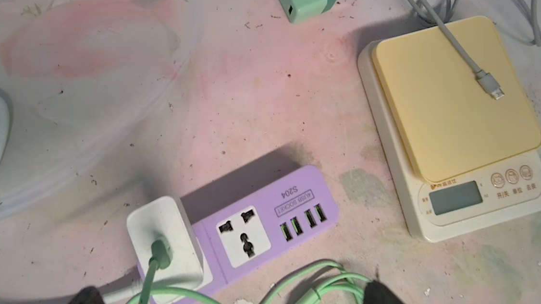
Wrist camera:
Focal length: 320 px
Relative to where the hand is now, is the purple plastic power strip near [260, 226] left or right? -> right
What's the approach-axis offset to the purple plastic power strip near [260, 226] from the fingertips? Report lengths in cm. Digits only. -> 12.2
